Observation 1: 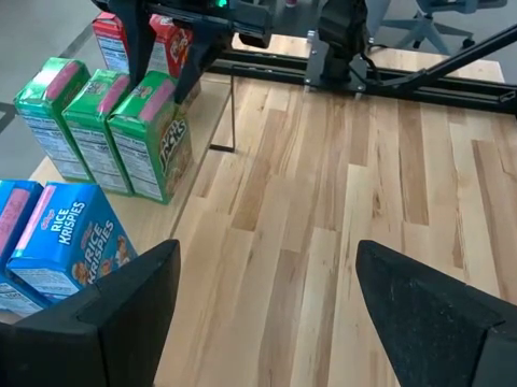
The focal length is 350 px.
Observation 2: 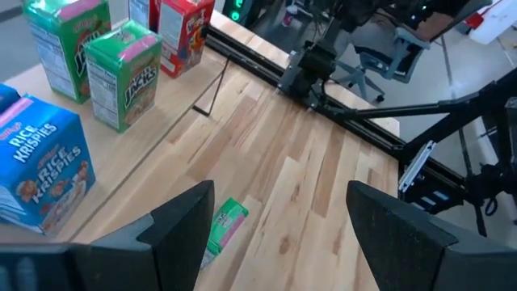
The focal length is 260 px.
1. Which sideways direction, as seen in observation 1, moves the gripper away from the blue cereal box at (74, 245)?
right
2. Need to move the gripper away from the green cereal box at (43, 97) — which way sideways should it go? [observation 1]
right
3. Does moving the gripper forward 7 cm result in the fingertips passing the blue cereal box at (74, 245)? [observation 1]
no
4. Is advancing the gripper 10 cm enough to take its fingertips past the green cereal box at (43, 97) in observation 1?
no
